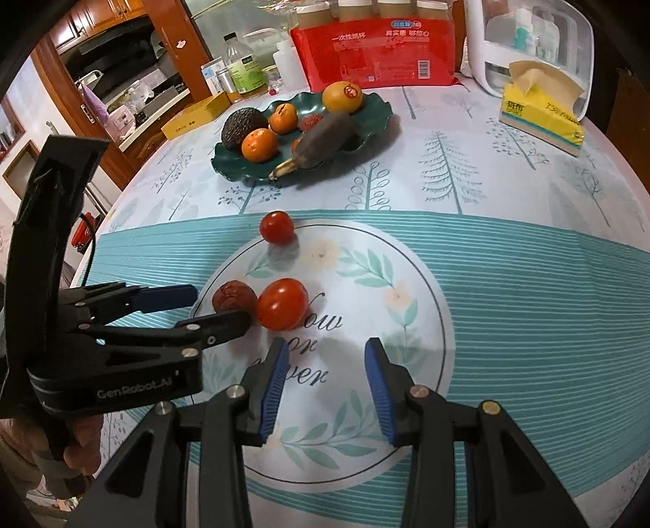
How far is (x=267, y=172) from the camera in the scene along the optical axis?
0.257m

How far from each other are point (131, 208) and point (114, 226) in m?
0.052

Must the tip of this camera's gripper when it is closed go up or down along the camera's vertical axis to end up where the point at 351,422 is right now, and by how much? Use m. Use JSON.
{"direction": "down", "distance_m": 0.048}

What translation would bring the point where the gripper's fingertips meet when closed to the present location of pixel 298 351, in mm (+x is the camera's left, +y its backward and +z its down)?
(19, -29, 11)

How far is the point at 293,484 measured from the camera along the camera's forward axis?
0.375 feet

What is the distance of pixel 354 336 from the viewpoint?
0.509ft

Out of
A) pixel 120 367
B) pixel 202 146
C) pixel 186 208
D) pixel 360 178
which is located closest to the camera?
pixel 120 367

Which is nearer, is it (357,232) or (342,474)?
(342,474)

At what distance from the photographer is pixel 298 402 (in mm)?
141

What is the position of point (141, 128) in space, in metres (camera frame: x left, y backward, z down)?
(1.062, -0.935, -0.870)

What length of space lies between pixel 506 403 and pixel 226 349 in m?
0.197

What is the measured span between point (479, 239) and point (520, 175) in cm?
11.9

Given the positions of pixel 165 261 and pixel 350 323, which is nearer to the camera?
pixel 350 323

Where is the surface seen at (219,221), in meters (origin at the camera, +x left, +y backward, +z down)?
(0.115, -0.245, -0.062)

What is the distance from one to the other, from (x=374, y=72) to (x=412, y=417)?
1.598 ft

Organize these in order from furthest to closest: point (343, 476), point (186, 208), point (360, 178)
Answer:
point (186, 208), point (360, 178), point (343, 476)

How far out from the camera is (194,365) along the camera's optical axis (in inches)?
3.45

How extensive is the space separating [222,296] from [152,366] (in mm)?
89

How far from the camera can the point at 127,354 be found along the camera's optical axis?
7.6 centimetres

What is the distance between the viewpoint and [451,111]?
269 mm

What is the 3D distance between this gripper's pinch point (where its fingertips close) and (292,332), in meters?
0.043

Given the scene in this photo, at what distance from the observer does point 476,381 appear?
12.2cm

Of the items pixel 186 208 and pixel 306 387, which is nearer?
pixel 306 387

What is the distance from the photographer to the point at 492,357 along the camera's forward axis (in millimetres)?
125

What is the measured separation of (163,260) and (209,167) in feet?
0.554

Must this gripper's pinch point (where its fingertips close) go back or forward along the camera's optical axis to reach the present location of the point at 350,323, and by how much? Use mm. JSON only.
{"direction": "forward", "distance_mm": 30}

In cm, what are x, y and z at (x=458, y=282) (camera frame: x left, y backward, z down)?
(-9.2, -15.5, 0.2)
